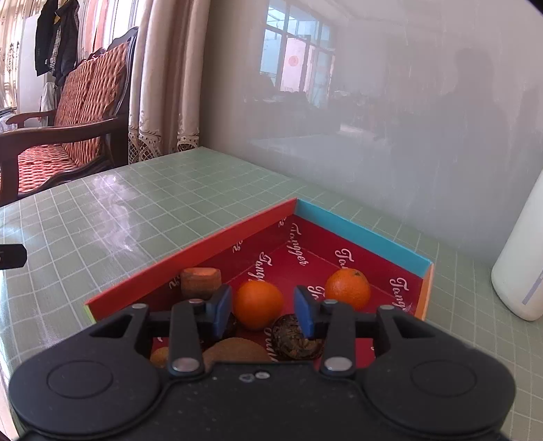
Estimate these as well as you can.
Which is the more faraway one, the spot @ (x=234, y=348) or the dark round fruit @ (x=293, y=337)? dark round fruit
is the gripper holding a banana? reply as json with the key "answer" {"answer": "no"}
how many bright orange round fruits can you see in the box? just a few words two of them
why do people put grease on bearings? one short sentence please grease cuts down friction and wear so the parts turn smoothly.
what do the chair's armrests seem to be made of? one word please wood
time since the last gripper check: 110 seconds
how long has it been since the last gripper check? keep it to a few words 110 seconds
